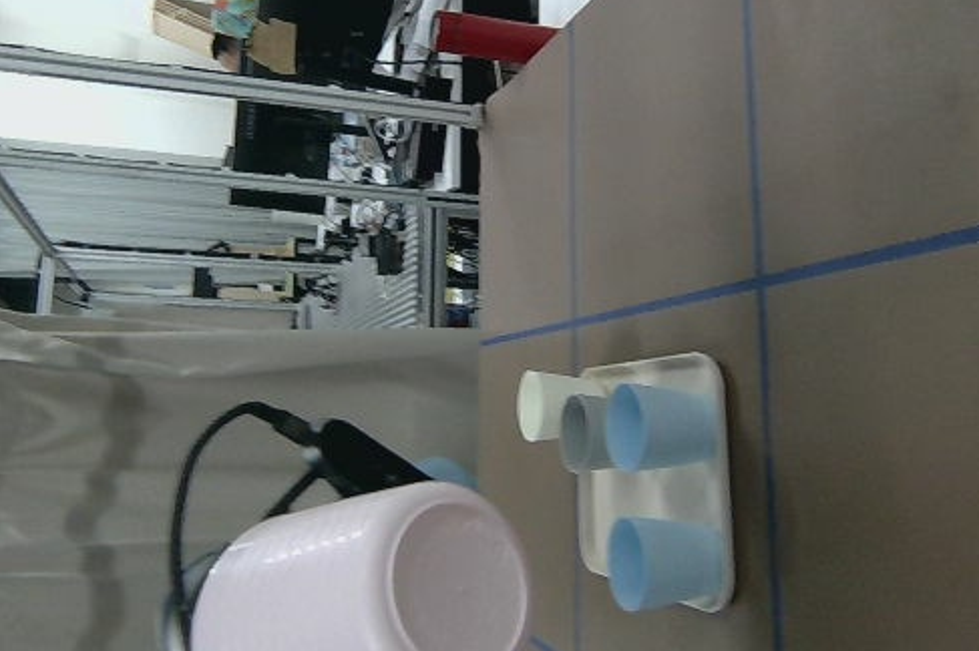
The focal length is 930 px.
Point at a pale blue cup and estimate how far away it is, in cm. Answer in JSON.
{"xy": [664, 563], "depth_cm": 75.7}
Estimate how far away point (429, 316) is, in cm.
212.1
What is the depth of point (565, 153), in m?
1.212
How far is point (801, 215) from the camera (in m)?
0.725
